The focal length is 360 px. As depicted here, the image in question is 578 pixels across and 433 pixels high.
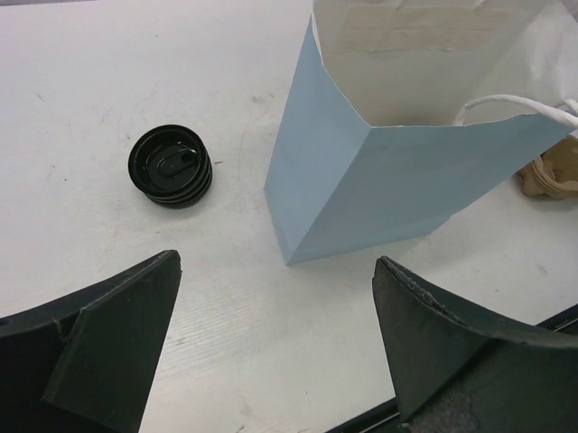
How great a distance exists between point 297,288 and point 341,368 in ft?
0.333

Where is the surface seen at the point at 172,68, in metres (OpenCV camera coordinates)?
(-0.173, -0.232, 0.535)

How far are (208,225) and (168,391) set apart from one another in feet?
0.617

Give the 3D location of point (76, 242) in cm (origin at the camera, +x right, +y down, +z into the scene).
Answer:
(-24.1, 2.5, 40.2)

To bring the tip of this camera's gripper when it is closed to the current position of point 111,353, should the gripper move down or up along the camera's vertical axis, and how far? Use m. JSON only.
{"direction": "down", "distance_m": 0.018}

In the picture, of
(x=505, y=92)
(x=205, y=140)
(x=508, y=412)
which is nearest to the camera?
(x=508, y=412)

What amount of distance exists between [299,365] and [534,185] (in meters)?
0.427

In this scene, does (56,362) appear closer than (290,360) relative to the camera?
Yes

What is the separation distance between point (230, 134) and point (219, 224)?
13.9cm

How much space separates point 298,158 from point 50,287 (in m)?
0.301

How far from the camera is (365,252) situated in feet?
1.505

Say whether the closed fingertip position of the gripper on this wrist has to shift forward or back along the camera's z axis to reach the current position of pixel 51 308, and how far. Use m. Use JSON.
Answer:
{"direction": "back", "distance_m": 0.063}

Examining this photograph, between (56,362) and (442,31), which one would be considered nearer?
(56,362)

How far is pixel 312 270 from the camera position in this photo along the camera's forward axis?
17.18 inches

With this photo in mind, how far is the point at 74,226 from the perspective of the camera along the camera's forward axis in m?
0.409

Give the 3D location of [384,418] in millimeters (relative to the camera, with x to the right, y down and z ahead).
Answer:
(105, 213, 379)

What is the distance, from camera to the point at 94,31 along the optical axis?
1.770 ft

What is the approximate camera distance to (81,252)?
1.306 feet

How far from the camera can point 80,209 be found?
41.9cm

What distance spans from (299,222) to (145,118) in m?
0.290

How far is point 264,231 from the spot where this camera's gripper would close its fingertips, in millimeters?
299

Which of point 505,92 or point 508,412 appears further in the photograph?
point 505,92

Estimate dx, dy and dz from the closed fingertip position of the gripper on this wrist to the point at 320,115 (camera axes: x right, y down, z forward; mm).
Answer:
(27, -88, 90)

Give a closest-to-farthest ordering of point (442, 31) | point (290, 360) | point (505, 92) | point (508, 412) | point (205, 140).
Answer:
point (508, 412) → point (442, 31) → point (505, 92) → point (290, 360) → point (205, 140)

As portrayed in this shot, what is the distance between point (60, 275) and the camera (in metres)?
0.384

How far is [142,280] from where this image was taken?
112mm

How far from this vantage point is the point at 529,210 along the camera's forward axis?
53.6 cm
